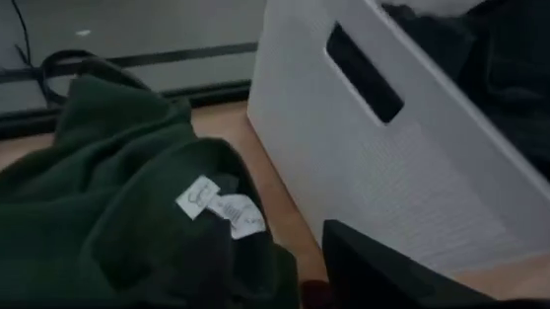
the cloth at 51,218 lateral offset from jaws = left 0.148m
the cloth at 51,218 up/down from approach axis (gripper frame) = down 0.044m
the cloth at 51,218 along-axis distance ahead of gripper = 0.100m
